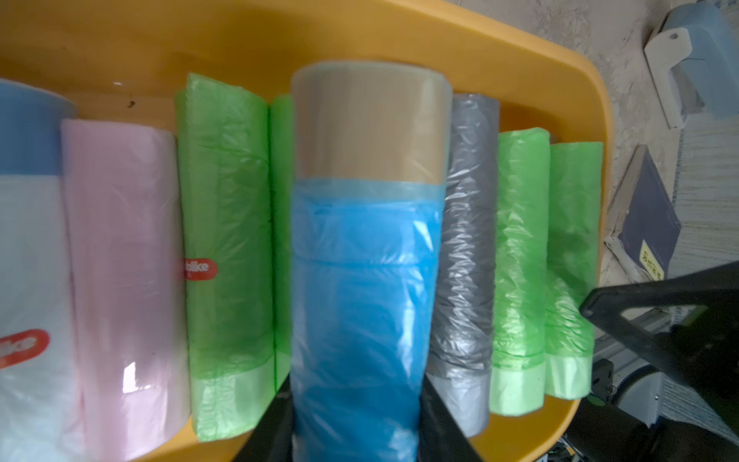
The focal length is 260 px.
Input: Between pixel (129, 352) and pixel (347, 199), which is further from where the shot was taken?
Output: pixel (129, 352)
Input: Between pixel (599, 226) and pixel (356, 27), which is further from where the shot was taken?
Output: pixel (599, 226)
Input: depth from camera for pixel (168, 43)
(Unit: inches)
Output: 4in
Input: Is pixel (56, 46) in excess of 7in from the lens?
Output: no
